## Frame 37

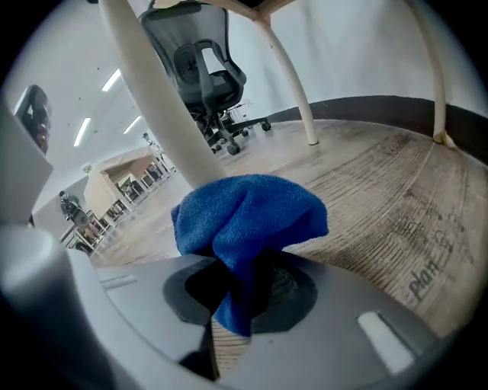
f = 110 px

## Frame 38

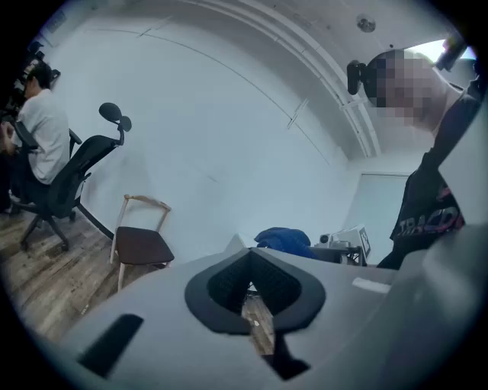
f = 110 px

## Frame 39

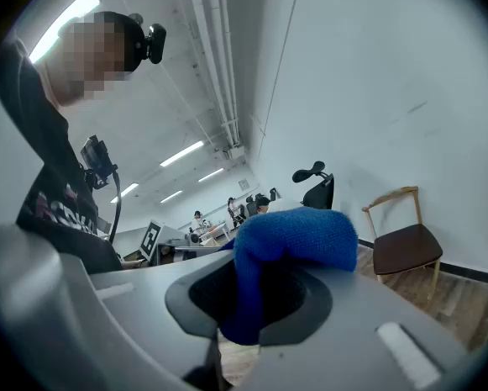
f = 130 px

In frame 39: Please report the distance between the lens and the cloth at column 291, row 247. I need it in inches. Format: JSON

{"answer_in": 2.9}

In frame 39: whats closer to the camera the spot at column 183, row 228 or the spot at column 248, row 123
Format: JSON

{"answer": "spot at column 248, row 123"}

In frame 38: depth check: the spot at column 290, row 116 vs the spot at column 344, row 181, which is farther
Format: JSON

{"answer": "spot at column 344, row 181"}

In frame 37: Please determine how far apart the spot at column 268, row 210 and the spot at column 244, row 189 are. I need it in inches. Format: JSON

{"answer_in": 0.9}

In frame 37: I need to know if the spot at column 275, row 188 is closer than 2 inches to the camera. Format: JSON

{"answer": false}

